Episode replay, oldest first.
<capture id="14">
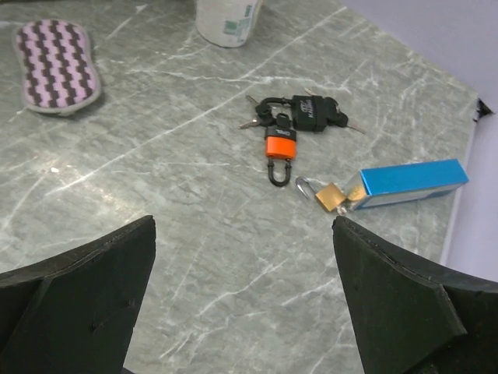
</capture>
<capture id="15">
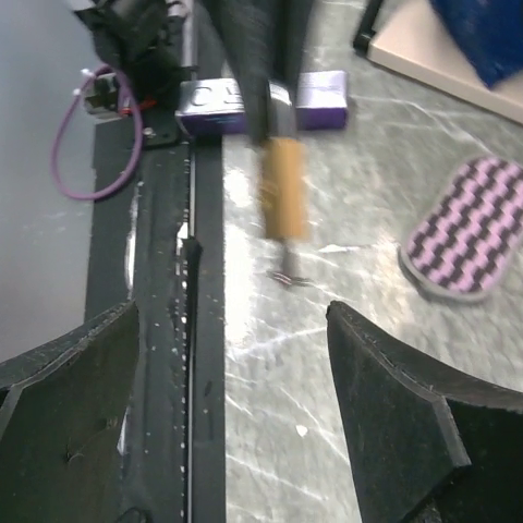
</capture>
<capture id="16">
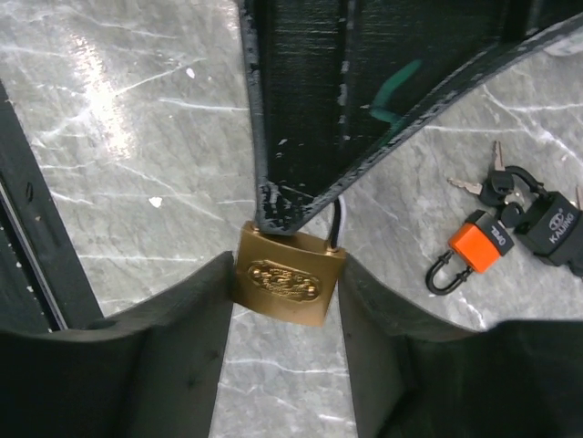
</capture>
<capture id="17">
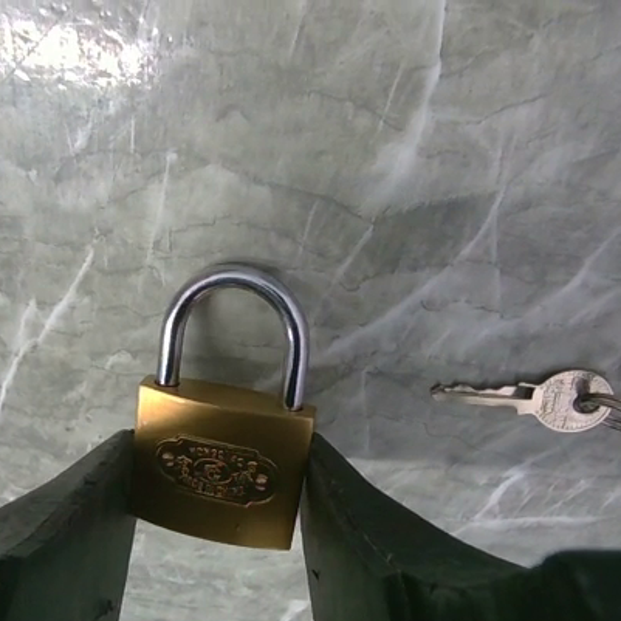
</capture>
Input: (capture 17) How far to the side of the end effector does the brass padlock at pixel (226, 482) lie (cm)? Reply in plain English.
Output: The arm's lateral step to align the jaws with the brass padlock at pixel (226, 482) is 0.3 cm to the right.
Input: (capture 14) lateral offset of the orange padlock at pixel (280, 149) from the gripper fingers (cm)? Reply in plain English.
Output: The left/right gap between the gripper fingers and the orange padlock at pixel (280, 149) measures 4.0 cm to the right.
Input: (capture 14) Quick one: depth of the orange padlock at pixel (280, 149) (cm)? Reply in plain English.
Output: The distance from the camera to the orange padlock at pixel (280, 149) is 43.3 cm.
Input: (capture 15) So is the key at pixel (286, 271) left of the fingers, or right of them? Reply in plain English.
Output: The side of the gripper that the key at pixel (286, 271) is on is the right.
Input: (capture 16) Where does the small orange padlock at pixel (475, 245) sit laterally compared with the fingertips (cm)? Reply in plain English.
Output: The side offset from the fingertips to the small orange padlock at pixel (475, 245) works out to 16.3 cm to the right.
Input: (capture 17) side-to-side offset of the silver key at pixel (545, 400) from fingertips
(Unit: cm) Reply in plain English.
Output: Lining my fingers up with the silver key at pixel (545, 400) takes a sideways move of 7.0 cm to the right.
